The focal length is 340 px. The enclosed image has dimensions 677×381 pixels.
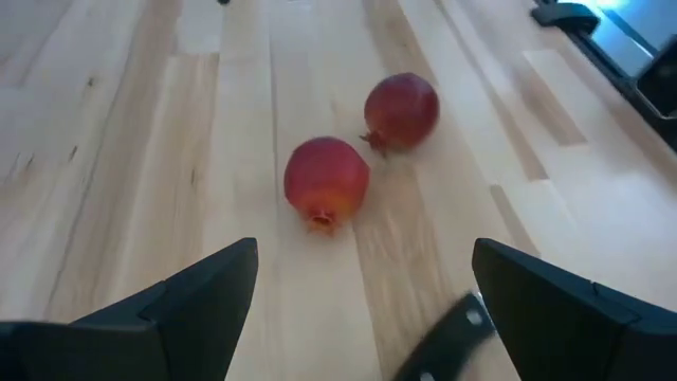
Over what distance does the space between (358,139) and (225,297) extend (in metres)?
0.180

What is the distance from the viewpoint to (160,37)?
1.034 feet

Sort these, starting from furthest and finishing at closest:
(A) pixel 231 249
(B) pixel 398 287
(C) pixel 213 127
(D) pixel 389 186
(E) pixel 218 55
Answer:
(E) pixel 218 55 > (C) pixel 213 127 > (D) pixel 389 186 > (B) pixel 398 287 > (A) pixel 231 249

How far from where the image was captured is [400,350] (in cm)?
16.7

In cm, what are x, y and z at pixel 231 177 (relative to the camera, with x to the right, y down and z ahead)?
(-7.2, -1.1, 22.5)

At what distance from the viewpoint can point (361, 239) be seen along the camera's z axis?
0.201 meters

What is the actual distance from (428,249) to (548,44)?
0.249m

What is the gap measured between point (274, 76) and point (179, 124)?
8.5 cm

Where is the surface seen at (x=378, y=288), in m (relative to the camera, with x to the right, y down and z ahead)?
(0.020, 0.051, 0.185)

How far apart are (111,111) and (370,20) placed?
0.242 meters

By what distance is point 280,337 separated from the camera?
0.170 metres

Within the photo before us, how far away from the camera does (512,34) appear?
32.3 centimetres

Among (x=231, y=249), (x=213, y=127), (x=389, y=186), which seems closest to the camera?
(x=231, y=249)

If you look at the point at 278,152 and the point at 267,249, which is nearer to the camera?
the point at 267,249

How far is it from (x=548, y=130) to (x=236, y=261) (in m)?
0.253

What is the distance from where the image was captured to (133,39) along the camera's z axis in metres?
0.312

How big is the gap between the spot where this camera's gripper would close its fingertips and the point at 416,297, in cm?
8.6

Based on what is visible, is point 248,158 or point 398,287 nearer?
point 398,287

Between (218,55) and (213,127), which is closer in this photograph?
(213,127)

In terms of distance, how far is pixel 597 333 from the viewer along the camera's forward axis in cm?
6.3

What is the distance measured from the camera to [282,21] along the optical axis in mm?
331

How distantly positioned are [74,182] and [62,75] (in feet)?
0.407

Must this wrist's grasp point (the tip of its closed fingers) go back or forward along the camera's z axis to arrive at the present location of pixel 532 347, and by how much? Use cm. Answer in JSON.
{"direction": "back", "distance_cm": 3.0}

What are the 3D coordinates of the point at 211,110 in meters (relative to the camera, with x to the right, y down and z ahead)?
(-0.099, -0.064, 0.261)

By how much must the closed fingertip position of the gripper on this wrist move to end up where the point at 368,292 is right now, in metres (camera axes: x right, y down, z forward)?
(0.005, 0.034, 0.074)

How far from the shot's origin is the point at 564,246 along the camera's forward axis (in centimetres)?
20.0

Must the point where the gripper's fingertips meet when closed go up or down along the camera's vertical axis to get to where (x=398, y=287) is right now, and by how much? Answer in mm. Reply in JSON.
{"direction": "down", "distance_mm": 31}
